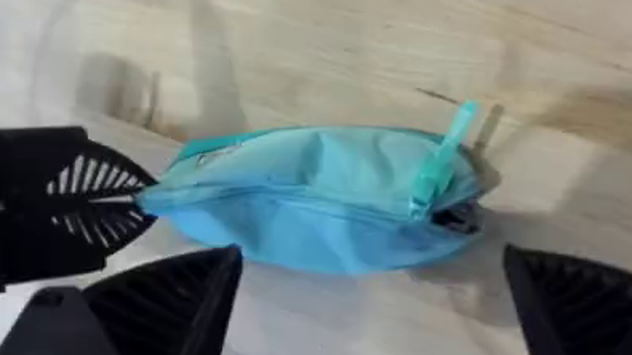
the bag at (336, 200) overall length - 19 centimeters
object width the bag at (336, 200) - 9 centimeters
